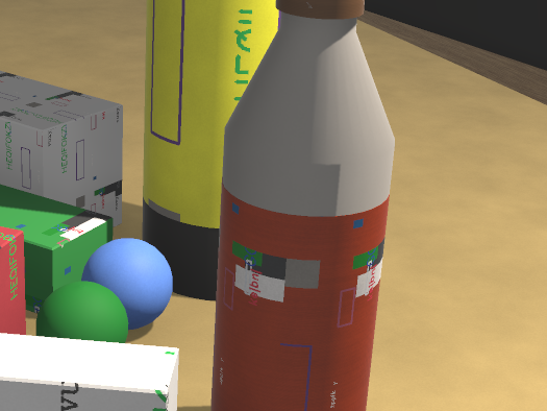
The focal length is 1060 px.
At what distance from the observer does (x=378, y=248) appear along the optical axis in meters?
0.378

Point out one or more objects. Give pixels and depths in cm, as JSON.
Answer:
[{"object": "box", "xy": [10, 133], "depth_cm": 55.2}, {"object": "bottle", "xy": [301, 244], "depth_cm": 35.9}, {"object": "ball", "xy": [132, 277], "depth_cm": 48.1}]

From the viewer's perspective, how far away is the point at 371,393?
0.467m

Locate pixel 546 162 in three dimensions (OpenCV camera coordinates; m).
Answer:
(0.196, -0.031, 0.762)

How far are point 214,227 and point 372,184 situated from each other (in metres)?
0.173

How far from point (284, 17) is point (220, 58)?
0.449ft

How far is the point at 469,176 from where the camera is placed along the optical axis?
0.724m

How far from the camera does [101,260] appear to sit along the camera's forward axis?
48.6cm

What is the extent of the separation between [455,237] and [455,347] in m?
0.132

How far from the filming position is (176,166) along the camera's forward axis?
0.516 m

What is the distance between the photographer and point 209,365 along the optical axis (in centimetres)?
48.0

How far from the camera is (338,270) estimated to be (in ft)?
1.201

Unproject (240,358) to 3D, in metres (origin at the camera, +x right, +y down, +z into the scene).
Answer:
(-0.012, 0.055, 0.385)

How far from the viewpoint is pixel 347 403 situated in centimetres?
39.3

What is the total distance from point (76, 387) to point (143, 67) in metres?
0.625
